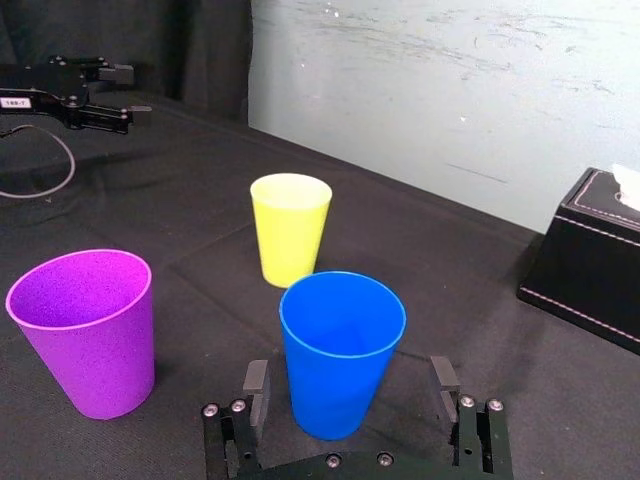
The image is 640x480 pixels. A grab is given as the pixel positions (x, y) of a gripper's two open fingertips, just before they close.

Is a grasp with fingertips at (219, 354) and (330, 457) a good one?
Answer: No

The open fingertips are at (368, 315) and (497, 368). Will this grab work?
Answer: No

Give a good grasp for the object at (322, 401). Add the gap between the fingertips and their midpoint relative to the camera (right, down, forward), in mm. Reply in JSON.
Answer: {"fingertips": [[260, 335], [414, 363]], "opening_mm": 85, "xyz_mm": [7, 56, 214]}

